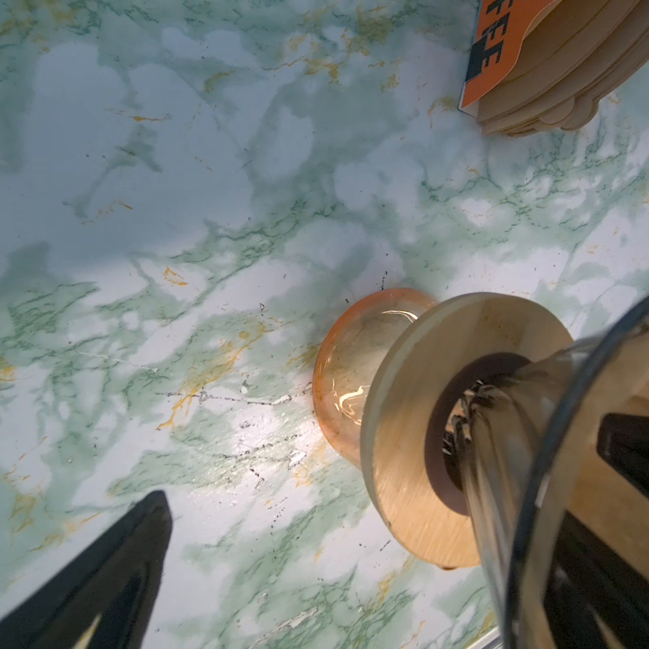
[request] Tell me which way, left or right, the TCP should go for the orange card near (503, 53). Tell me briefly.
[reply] Right, as far as I can tell.
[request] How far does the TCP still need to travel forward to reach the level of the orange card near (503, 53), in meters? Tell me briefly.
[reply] 0.172 m ahead.
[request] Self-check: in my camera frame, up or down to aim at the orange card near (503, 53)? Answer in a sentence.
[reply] Move the hand up.
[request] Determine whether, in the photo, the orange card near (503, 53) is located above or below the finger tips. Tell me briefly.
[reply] The orange card near (503, 53) appears above the finger tips in the photo.
